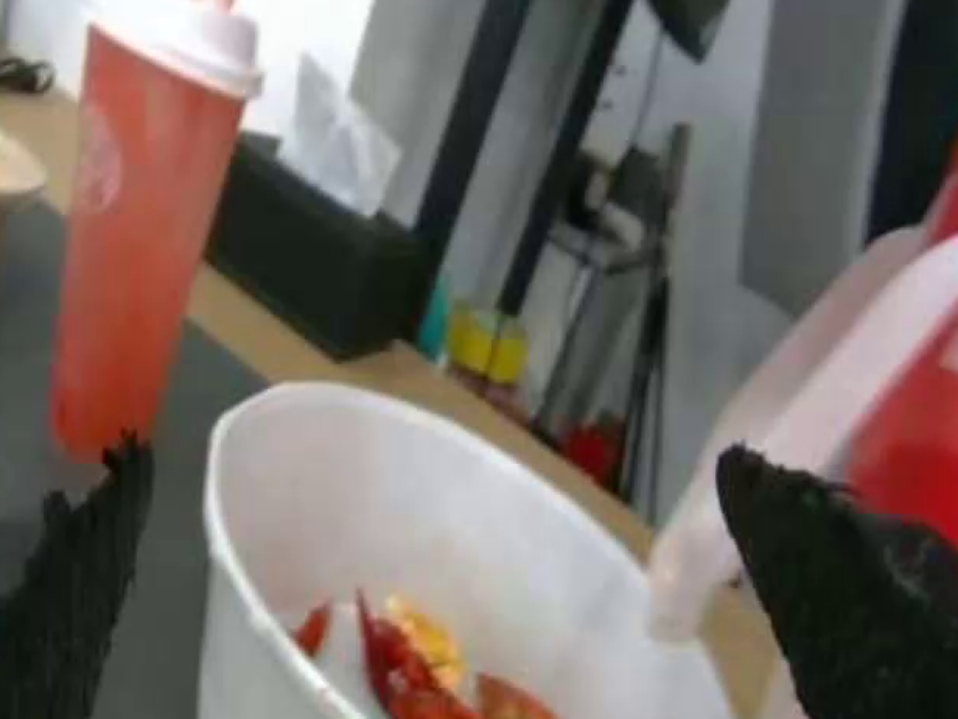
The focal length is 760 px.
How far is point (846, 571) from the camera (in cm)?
10.1
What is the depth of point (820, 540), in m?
0.106
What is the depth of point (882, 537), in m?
0.097
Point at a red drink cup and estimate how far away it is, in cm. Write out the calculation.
Location: (170, 69)
Edges: (68, 218), (208, 233)
Span in the image = sqrt((208 - 68)**2 + (233 - 218)**2) = 141 px
Real span ~ 6.8 cm
Depth = focal length * real span / span in the image = 760 * 6.8 / 141 = 36.7 cm
